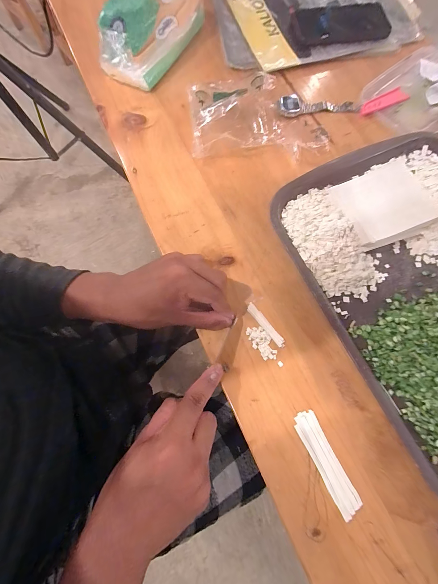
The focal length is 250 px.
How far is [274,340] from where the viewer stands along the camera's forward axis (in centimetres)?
29.9

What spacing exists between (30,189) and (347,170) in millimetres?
1480

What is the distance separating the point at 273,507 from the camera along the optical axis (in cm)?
86.2

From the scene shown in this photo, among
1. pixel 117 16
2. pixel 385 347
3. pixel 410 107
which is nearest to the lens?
pixel 385 347

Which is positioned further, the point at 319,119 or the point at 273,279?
the point at 319,119

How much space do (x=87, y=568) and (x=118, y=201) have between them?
4.300 ft

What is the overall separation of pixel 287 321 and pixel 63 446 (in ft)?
0.968

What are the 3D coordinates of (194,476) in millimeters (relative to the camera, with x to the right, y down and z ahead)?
(-19, 145, 198)

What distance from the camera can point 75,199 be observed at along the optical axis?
48.90 inches

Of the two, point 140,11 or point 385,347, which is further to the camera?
point 140,11

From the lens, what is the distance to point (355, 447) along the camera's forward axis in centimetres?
27.2

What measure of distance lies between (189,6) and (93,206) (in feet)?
3.303

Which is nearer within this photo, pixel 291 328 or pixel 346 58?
pixel 291 328

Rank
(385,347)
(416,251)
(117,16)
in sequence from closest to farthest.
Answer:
(385,347)
(416,251)
(117,16)

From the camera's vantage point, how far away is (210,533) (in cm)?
86.6

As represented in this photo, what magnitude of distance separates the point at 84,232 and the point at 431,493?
135.2 cm

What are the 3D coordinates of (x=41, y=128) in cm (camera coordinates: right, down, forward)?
(-76.5, -70.3, 108.1)

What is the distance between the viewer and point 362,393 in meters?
0.283

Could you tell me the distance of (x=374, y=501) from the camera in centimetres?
25.8

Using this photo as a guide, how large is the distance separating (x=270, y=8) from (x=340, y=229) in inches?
18.88

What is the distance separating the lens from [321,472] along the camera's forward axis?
0.262 meters

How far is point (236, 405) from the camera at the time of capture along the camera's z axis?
0.282m

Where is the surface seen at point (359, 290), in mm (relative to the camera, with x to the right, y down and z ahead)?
(174, -2, 311)
